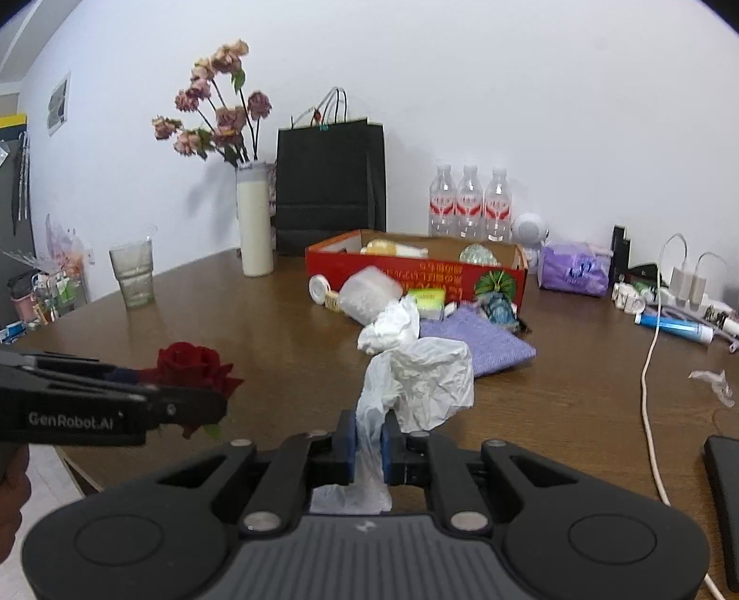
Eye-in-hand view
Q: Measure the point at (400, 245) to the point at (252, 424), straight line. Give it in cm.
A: About 52.1 cm, straight-line.
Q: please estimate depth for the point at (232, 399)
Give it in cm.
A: Looks like 28.4 cm.
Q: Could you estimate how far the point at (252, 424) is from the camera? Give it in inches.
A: That's 10.0 in.
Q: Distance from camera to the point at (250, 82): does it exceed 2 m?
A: no
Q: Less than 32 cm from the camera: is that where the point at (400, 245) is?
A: no
